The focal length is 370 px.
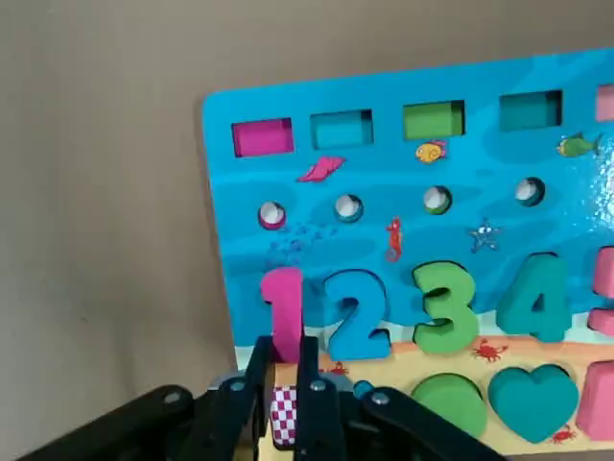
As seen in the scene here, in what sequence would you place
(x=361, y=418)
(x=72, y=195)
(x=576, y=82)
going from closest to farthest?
(x=361, y=418) → (x=576, y=82) → (x=72, y=195)

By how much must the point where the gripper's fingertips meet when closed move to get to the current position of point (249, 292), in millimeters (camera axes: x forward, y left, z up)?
(2, 17, 27)

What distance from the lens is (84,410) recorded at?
0.592 ft

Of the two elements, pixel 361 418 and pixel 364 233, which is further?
pixel 364 233

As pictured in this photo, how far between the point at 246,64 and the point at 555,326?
0.540 feet

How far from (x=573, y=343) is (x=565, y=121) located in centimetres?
9.3

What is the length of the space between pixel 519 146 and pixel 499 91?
23 millimetres

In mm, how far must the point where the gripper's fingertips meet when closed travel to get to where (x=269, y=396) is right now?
27

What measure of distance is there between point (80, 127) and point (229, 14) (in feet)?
0.257

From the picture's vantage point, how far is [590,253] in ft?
0.498

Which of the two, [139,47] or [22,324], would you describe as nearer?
[139,47]

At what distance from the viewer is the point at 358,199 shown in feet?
0.499

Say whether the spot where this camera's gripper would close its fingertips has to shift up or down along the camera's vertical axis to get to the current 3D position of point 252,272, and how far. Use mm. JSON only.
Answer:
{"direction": "up", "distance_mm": 35}

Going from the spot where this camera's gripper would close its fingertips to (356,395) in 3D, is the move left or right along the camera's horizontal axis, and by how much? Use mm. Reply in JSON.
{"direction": "right", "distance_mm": 29}

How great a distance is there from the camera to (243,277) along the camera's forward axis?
0.515 ft

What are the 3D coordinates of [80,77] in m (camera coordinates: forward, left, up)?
(0.153, 0.095, 0.066)

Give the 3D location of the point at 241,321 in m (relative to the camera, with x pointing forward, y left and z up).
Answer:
(0.160, 0.029, -0.037)

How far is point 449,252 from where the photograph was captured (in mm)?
153

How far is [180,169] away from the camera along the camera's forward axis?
15.8 centimetres

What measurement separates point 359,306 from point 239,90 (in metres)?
0.098

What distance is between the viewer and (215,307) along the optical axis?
0.553ft

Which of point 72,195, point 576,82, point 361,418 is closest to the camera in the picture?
point 361,418

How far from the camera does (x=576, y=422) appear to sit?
0.165m

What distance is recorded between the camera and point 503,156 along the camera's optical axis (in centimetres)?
14.6

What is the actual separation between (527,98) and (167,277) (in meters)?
0.167

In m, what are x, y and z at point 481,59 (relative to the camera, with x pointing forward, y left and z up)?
(0.147, -0.069, 0.070)
